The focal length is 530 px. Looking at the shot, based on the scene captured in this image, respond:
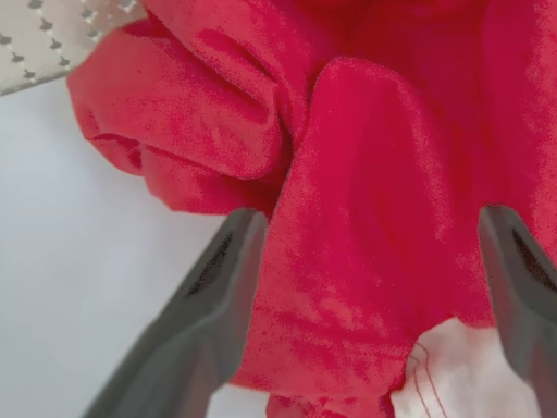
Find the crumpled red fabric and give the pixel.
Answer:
[403, 93]

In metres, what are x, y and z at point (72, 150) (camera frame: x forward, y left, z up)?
(0.226, 0.082, 0.024)

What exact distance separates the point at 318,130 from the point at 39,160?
13.2 centimetres

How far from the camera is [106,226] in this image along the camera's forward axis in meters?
0.23

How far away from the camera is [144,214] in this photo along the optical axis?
0.23 m

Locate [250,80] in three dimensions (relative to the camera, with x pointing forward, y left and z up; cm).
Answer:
(14.0, 0.7, 3.4)

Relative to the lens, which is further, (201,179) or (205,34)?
(201,179)

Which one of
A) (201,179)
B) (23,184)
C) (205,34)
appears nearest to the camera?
(205,34)

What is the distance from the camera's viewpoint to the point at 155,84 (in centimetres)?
15.2

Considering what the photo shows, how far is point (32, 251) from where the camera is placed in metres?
0.22

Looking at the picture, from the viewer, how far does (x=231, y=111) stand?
14.6 centimetres

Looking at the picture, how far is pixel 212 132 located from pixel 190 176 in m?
0.02

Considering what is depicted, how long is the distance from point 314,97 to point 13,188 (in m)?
0.14

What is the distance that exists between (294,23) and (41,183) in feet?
0.43

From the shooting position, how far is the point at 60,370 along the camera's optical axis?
224 mm

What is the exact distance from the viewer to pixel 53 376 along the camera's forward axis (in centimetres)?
22.4

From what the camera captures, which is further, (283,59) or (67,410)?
(67,410)

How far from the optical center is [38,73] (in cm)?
21.6
